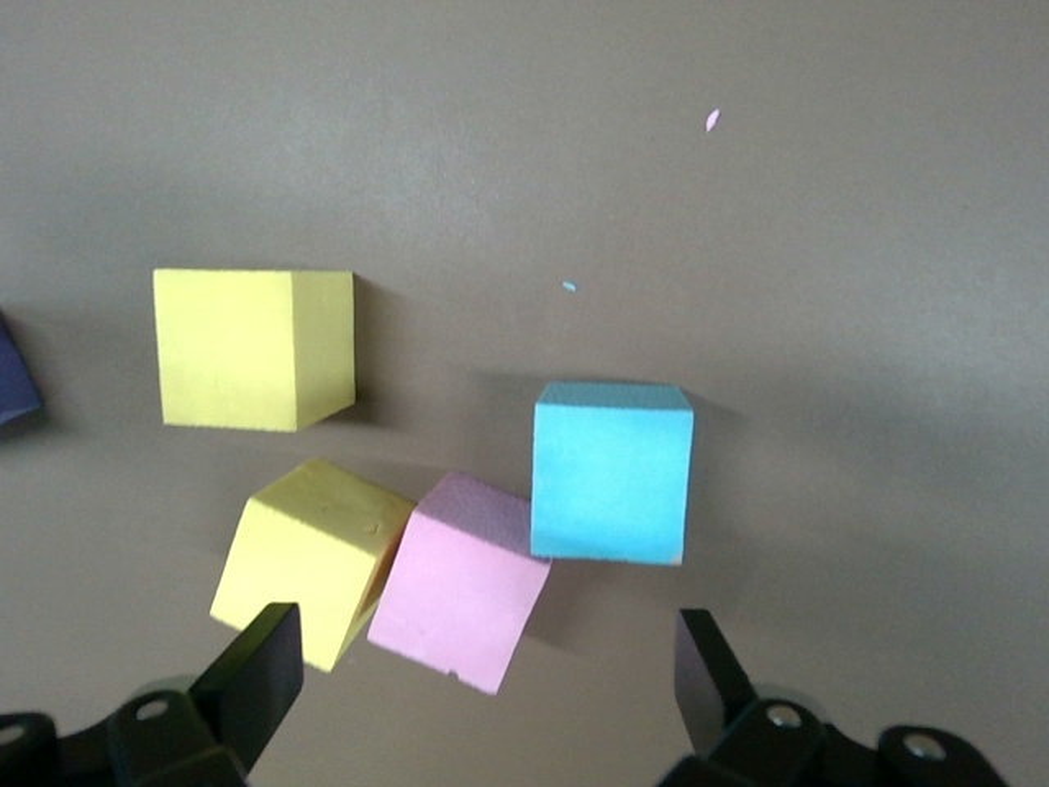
Looking through the camera, the pink block at (464, 582) is about 0.26 meters away.
The true width of the yellow cube at (253, 343) is 0.08 meters.
The width of the pink block at (464, 582) is 0.06 meters.
The blue block at (613, 441) sits 0.24 meters from the camera.
